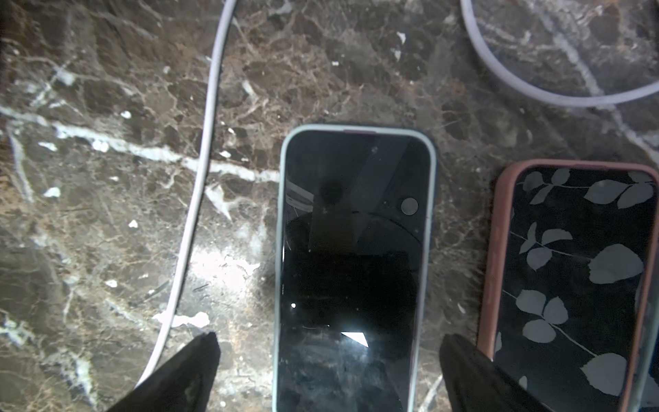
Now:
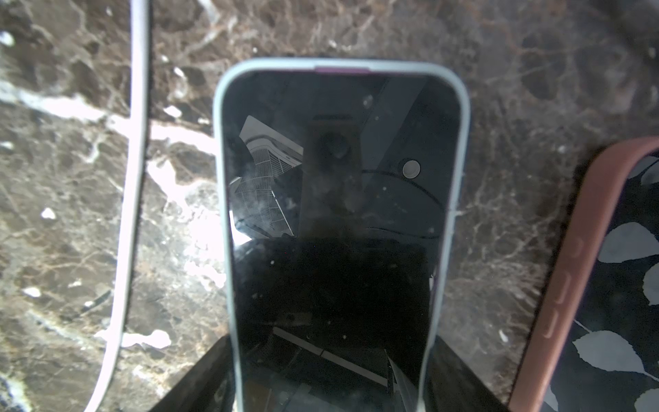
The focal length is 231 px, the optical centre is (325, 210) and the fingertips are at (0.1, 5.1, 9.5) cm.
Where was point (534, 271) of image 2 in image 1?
[475, 255]
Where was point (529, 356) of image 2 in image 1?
[482, 323]
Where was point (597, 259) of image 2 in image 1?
[510, 241]
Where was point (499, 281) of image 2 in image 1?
[451, 264]
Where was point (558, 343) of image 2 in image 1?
[495, 306]
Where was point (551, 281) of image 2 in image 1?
[487, 262]
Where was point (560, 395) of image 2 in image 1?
[503, 342]
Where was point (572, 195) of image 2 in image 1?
[490, 199]
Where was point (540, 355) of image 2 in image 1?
[487, 319]
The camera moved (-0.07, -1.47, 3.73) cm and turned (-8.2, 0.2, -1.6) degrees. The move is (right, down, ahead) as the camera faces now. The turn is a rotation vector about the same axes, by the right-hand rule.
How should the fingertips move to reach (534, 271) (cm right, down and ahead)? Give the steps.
Same point in image 1: (475, 255)
Lens distortion: small
With the camera's turn undone = (475, 255) rotated by (8.2, -0.2, 1.6) degrees = (470, 225)
Shift in x = 470 - 534 = -64 px
Pixels from centre = 470 - 325 = 145 px
Depth = (focal length · move right - pixels from centre · move ahead) / shift = (231 · (-0.07) - 145 · 3.73) / (-64) = (-16.17 - 540.85) / (-64) = -557.02 / (-64) = 8.7 cm
Right of the camera ≈ 7.9 cm
Down from the camera ≈ 2.1 cm
Offset = (right, down, depth) - fingertips = (7.9, 2.1, 8.7) - (0.1, 5.1, 9.5) = (7.8, -3.0, -0.8) cm
If I closed now, would that point be between the fingertips? no
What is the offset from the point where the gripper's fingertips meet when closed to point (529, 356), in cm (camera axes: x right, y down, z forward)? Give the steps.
Same point in image 1: (482, 323)
Lens distortion: small
With the camera's turn undone = (482, 323) rotated by (8.2, -0.2, 1.6) degrees = (469, 288)
Shift in y = 288 - 356 = -68 px
Pixels from centre = 288 - 210 = 78 px
Depth = (focal length · move down - pixels from centre · move ahead) / shift = (231 · (-1.47) - 78 · 3.73) / (-68) = (-339.57 - 290.94) / (-68) = -630.51 / (-68) = 9.3 cm
Right of the camera ≈ 8.2 cm
Down from the camera ≈ 5.5 cm
Offset = (right, down, depth) - fingertips = (8.2, 5.5, 9.3) - (0.1, 5.1, 9.5) = (8.1, 0.4, -0.2) cm
If I closed now, would that point be between the fingertips? no
